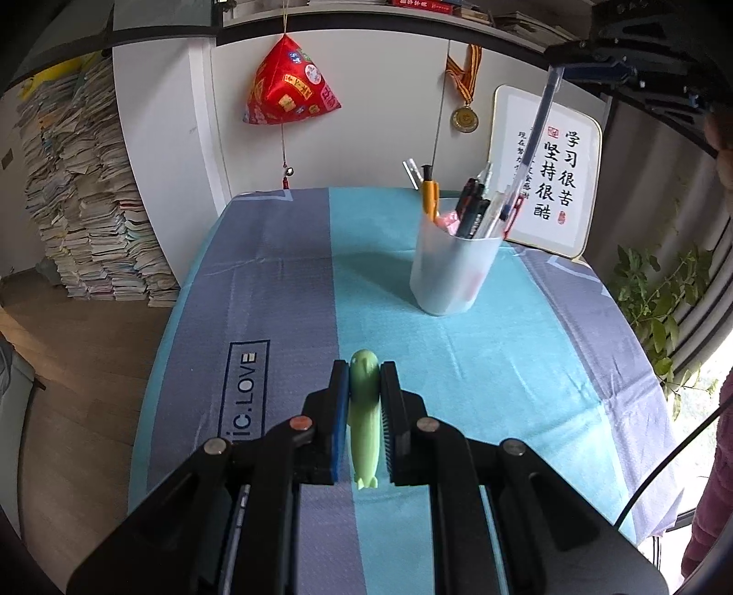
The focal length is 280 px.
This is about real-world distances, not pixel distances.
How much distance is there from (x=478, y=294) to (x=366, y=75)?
1.683 ft

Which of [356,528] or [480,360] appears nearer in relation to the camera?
[356,528]

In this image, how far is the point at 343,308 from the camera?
0.899 ft

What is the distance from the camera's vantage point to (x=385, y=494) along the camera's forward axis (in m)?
0.159

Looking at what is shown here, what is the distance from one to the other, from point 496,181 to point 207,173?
1.983 ft

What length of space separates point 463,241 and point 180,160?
650 mm

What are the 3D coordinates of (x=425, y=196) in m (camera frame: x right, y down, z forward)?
(0.049, -0.088, 0.227)

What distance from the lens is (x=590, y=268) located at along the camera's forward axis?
352 mm

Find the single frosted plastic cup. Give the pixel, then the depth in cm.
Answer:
(451,275), 23.4 cm

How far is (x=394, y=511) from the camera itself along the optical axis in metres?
0.150

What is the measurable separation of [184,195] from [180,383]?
570 mm

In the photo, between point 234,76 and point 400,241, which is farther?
point 234,76

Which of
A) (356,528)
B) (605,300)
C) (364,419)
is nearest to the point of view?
(364,419)

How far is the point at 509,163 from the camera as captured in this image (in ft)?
1.090

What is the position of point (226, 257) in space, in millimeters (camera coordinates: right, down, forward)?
(-176, -52, 316)

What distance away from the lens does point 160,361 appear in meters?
0.212

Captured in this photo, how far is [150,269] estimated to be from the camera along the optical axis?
2.605 ft

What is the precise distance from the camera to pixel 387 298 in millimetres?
286
